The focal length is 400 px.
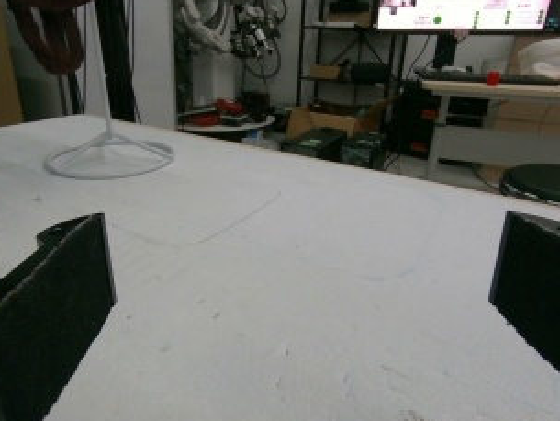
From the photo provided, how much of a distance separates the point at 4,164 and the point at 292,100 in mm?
3229

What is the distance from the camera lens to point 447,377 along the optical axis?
0.173 meters

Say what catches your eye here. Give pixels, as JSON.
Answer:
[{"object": "band", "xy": [54, 28]}]

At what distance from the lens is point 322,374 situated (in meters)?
0.171

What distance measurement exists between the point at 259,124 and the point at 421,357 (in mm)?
3081

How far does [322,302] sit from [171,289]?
84mm

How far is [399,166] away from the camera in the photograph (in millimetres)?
2572

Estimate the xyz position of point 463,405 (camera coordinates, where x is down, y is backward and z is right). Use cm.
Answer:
(7.7, -16.1, 7.3)

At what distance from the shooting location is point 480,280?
9.63 inches

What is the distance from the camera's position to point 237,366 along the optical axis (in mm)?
172

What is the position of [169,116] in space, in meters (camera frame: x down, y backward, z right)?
(-0.592, -2.487, -0.698)

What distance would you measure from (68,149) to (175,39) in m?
2.565

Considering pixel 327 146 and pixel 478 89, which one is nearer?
pixel 478 89

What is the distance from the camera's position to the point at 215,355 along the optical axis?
177mm

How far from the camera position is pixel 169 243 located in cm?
26.8

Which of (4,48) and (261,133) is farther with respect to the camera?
(261,133)

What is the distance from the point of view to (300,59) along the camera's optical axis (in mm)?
3242

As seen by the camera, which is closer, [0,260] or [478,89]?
[0,260]
